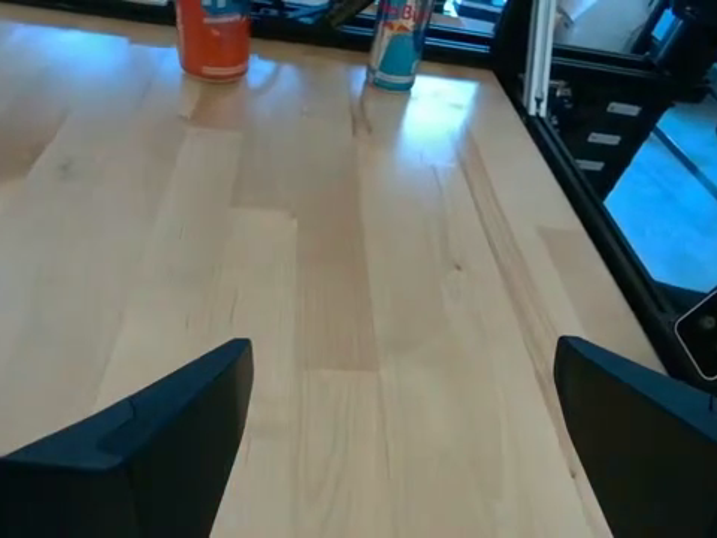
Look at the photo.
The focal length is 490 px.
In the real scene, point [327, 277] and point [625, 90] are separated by 0.53 meters, point to point.
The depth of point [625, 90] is 0.62 meters.
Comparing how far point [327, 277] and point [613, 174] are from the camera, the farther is point [613, 174].
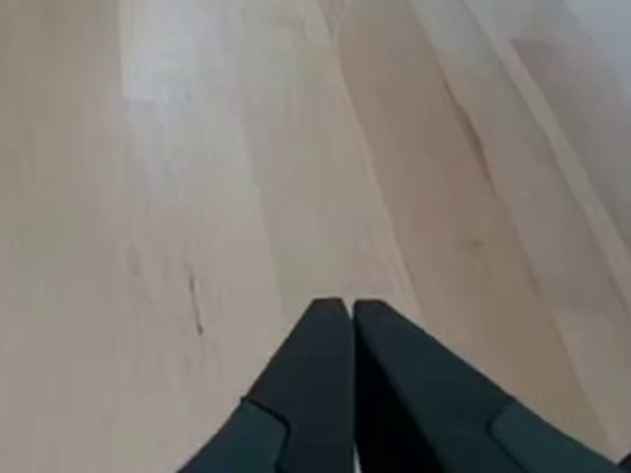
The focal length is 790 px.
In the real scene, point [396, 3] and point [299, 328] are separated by 0.31 meters, point to point.
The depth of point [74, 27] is 0.31 meters.
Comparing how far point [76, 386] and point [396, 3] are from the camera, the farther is point [396, 3].
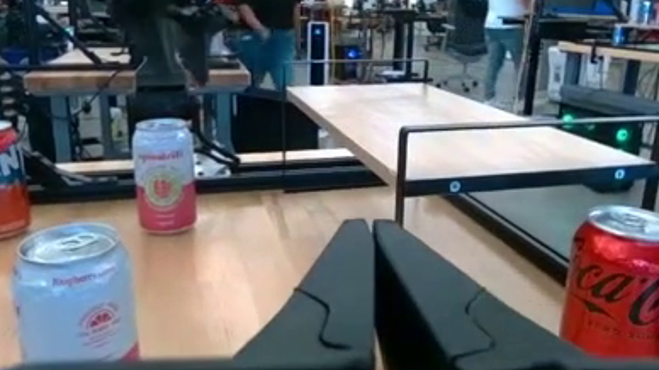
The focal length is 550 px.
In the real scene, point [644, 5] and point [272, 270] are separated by 3.15 meters, point to point.
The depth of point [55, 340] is 0.29 meters.
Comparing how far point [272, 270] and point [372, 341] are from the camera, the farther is point [272, 270].
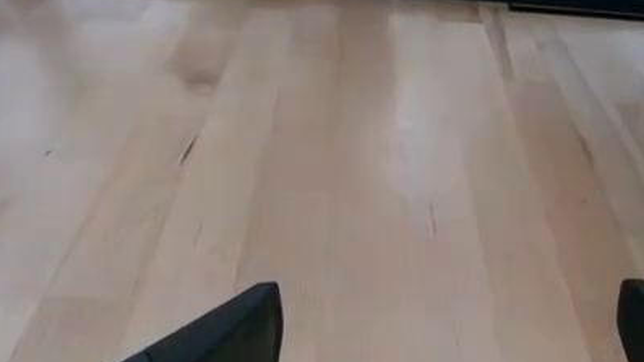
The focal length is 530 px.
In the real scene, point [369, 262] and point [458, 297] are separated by 0.05 meters, point to point.
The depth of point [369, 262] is 0.30 meters.
